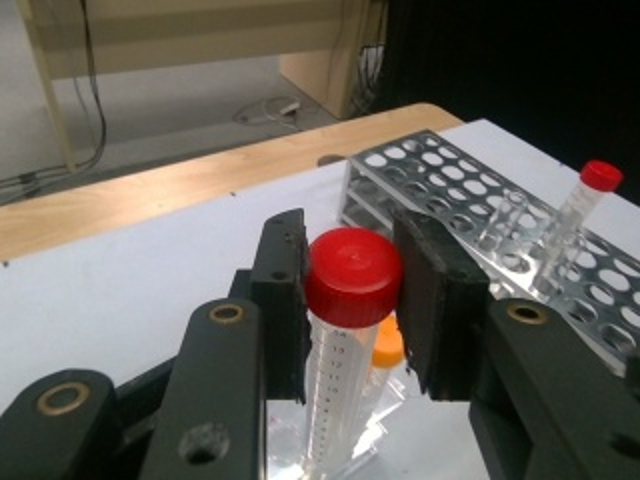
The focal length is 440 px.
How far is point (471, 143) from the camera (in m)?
0.562
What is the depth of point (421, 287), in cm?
8.6
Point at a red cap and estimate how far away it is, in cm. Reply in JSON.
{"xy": [353, 285], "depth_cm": 9.1}
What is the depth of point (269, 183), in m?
0.451
